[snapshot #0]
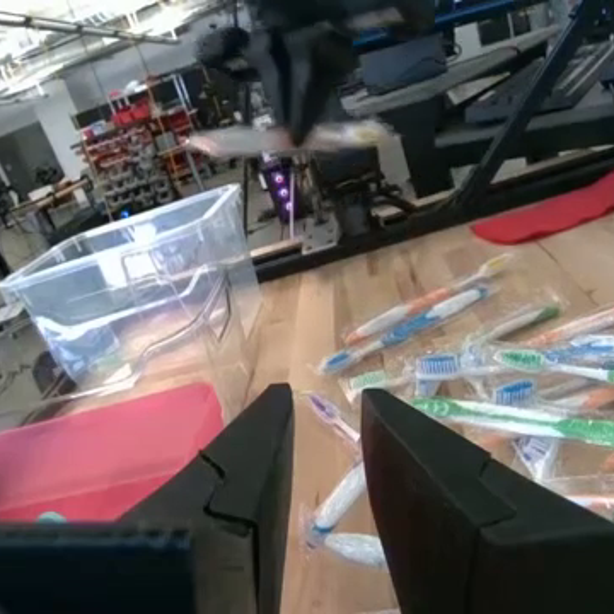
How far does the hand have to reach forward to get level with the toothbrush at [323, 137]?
0.328 meters
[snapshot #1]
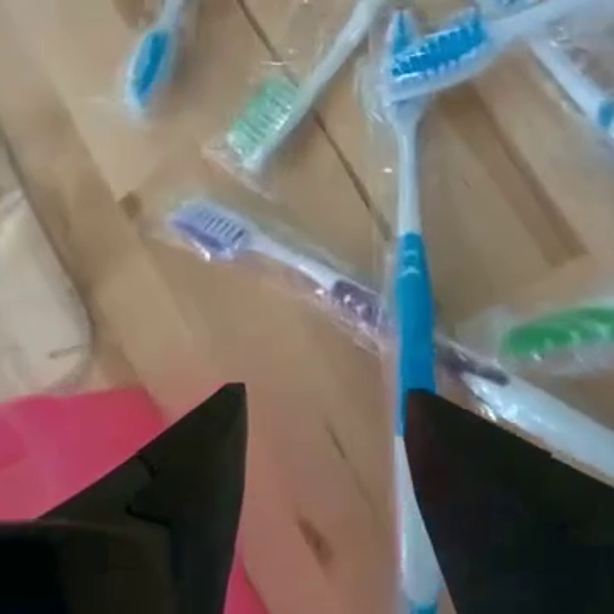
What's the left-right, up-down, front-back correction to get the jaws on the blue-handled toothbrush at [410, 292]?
0.030 meters right, then 0.004 meters up, then 0.061 meters forward
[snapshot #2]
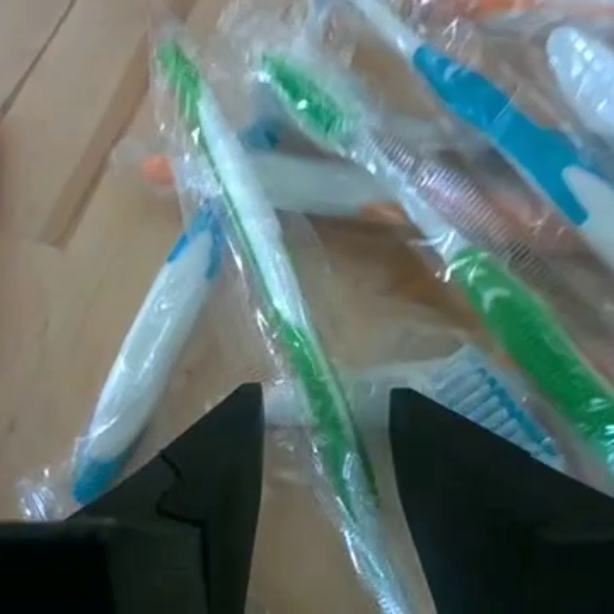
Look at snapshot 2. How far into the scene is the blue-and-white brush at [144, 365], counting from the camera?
0.129 meters
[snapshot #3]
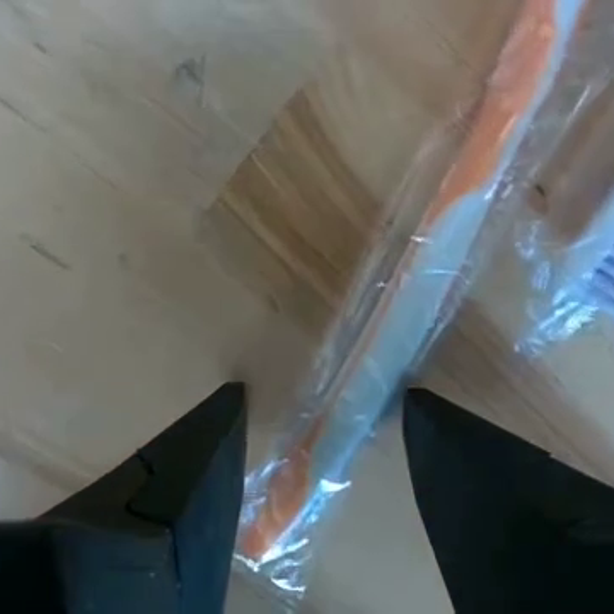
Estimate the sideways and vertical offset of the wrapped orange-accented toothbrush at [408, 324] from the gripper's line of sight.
0.014 meters right, then 0.018 meters up
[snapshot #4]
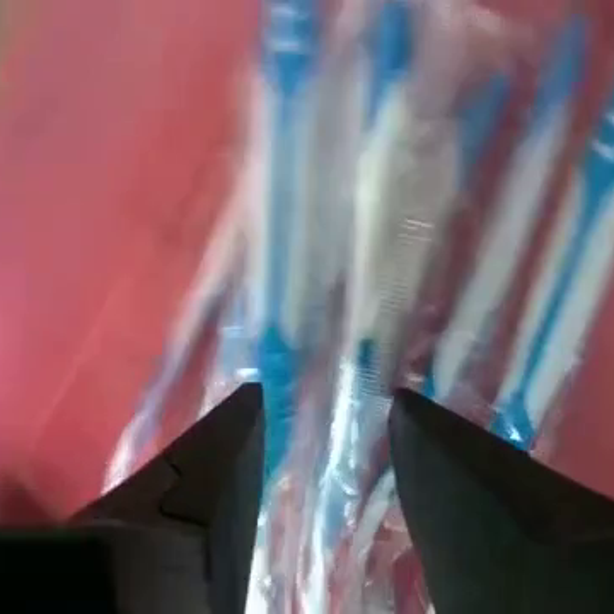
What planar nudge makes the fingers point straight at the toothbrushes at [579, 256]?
0.052 meters right, then 0.027 meters up
